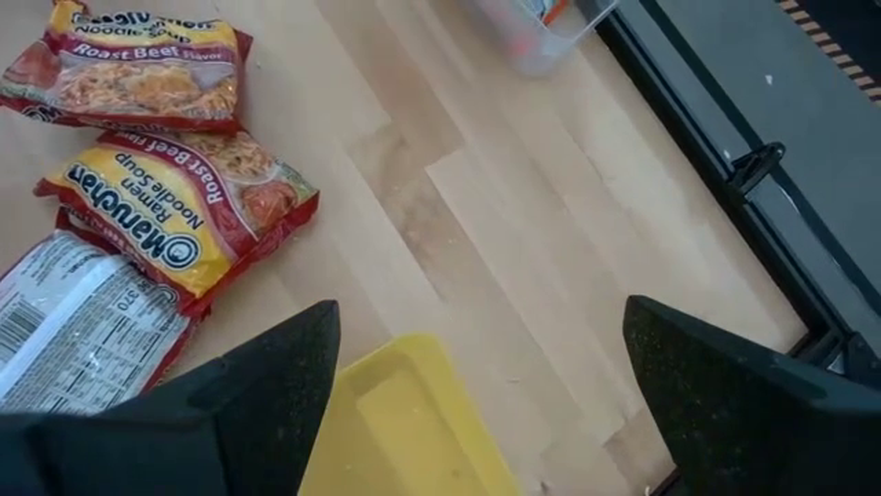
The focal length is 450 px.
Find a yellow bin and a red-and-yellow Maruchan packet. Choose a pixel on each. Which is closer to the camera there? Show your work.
Yellow bin: pixel (405, 445), depth ≈ 31.3 cm
Red-and-yellow Maruchan packet: pixel (190, 199), depth ≈ 28.1 cm
Depths: 28.1 < 31.3
Closer: red-and-yellow Maruchan packet
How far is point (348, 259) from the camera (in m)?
0.337
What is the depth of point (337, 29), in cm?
38.4
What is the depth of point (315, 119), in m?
0.359
